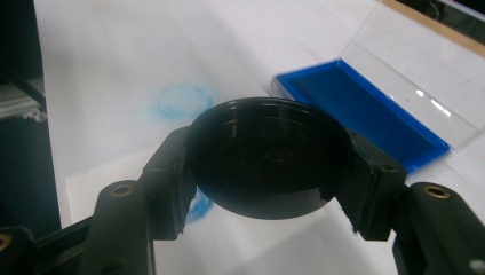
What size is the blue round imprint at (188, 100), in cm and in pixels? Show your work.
Real span: about 4.8 cm
Opposite edges: (157, 102), (212, 99)
Span in pixels = sqrt((212 - 157)^2 + (102 - 99)^2) = 55 px
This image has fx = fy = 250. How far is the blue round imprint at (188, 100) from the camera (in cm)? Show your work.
Distance from the camera = focal length * real span / span in pixels = 250 * 4.8 / 55 = 21.8 cm
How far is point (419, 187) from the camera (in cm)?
6.7
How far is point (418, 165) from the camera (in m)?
0.18
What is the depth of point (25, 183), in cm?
21.3
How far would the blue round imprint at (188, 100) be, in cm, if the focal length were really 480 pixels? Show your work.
Distance from the camera = focal length * real span / span in pixels = 480 * 4.8 / 55 = 41.9 cm
